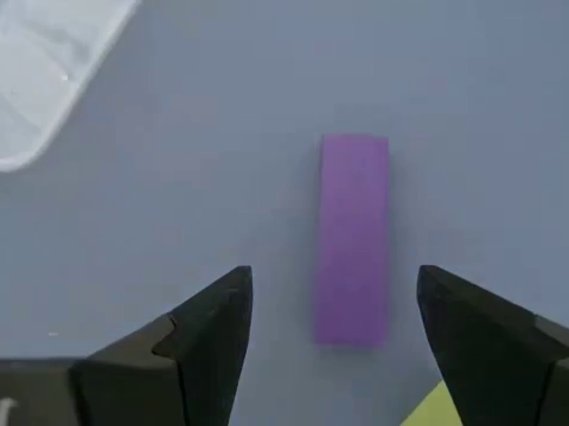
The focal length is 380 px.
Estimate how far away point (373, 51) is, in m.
0.153
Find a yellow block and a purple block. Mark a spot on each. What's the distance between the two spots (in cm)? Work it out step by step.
Yellow block: at (439, 407), depth: about 13.8 cm
Purple block: at (351, 272), depth: about 13.3 cm
Difference in the image plane: about 6.0 cm
Depth difference = 13.8 - 13.3 = 0.5 cm
Distance = sqrt(difference in the image plane^2 + depth difference^2) = sqrt(6.0^2 + 0.5^2) = 6.0 cm
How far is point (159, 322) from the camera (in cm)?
7.0
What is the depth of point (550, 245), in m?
0.140
